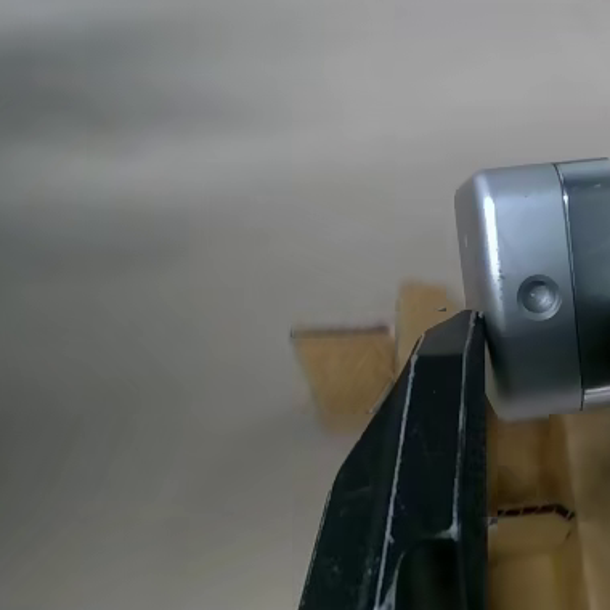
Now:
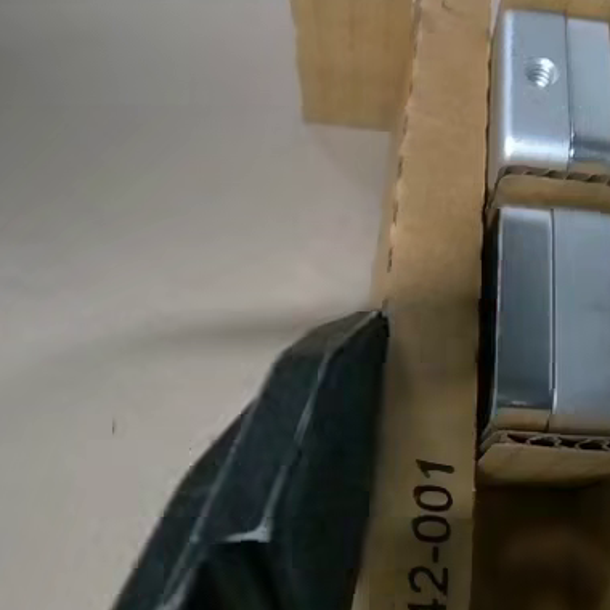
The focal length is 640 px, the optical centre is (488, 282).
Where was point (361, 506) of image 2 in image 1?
on the gripper
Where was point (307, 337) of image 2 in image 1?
on the gripper
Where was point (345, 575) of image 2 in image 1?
on the gripper
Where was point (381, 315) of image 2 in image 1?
on the gripper
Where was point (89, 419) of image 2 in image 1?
out of view
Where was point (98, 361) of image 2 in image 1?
out of view
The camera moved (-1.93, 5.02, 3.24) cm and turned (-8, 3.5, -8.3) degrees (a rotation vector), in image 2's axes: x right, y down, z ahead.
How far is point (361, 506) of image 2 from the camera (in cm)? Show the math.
Same point in image 1: it moves with the camera, so can't triangulate
Depth ≈ 8.3 cm
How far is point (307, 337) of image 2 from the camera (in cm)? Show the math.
Same point in image 1: it moves with the camera, so can't triangulate
Depth ≈ 8.8 cm
